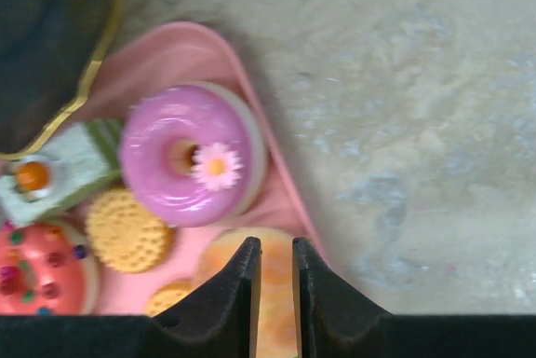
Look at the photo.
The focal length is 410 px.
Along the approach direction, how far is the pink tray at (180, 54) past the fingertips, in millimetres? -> roughly 104 millimetres
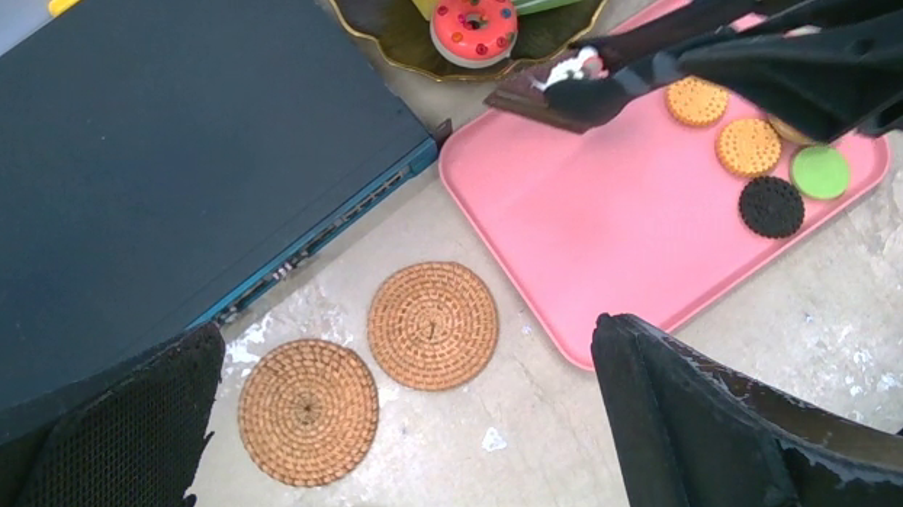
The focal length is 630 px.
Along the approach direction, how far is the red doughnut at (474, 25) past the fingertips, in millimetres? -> roughly 356 millimetres
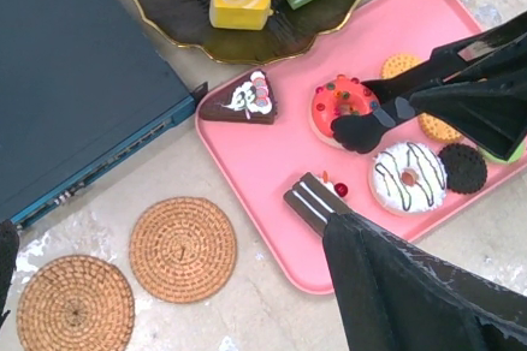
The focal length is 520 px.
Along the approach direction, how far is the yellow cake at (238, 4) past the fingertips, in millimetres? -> roughly 352 millimetres
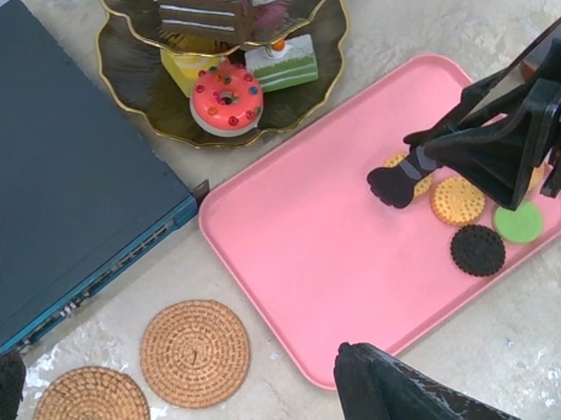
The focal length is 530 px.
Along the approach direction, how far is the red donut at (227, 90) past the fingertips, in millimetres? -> roughly 362 millimetres
